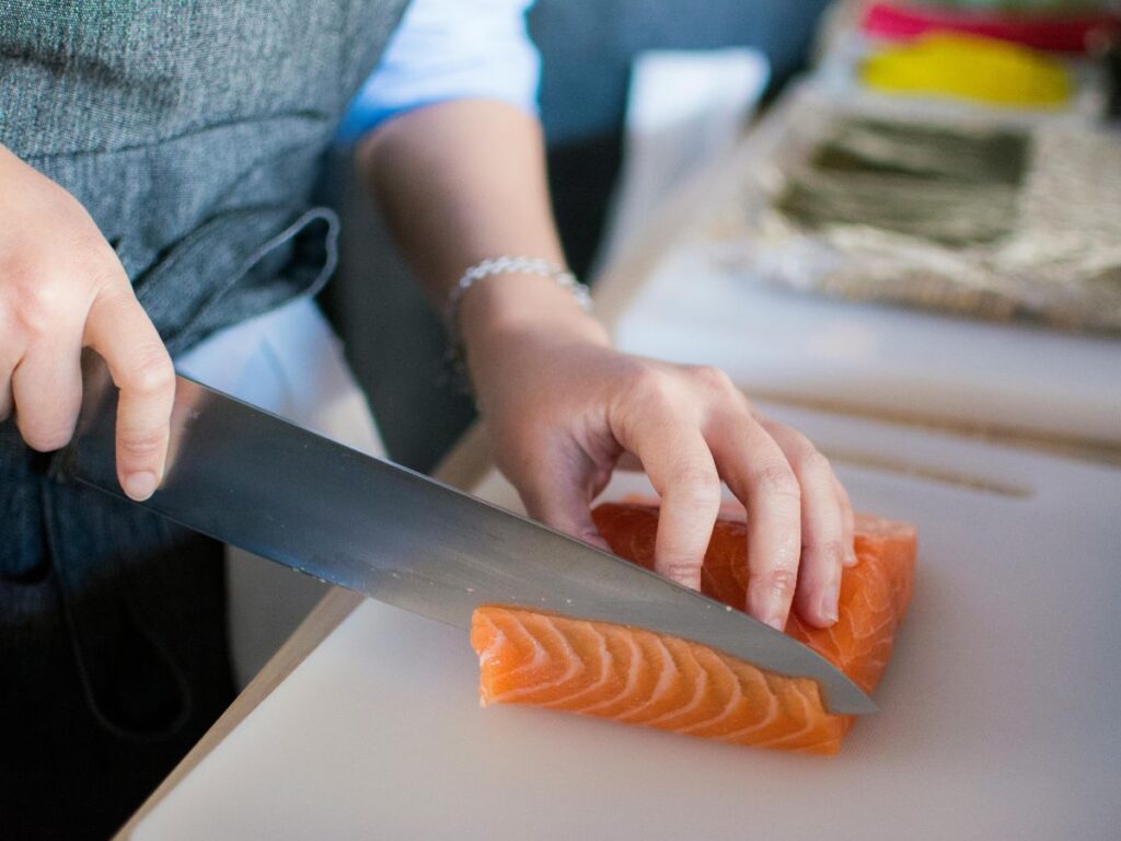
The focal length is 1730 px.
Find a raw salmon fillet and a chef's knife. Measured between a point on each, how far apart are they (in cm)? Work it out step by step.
Raw salmon fillet: at (696, 667), depth ~ 49.1 cm
Chef's knife: at (404, 533), depth ~ 50.2 cm
Difference across the image ~ 9.2 cm
Depth difference = 50.2 - 49.1 = 1.1 cm
Straight-line distance = sqrt(difference across the image**2 + depth difference**2) = sqrt(9.2**2 + 1.1**2) = 9.3 cm
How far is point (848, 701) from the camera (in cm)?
48.5
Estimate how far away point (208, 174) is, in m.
0.55
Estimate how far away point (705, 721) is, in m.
0.49
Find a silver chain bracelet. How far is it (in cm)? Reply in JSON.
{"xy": [504, 269], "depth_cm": 59.1}
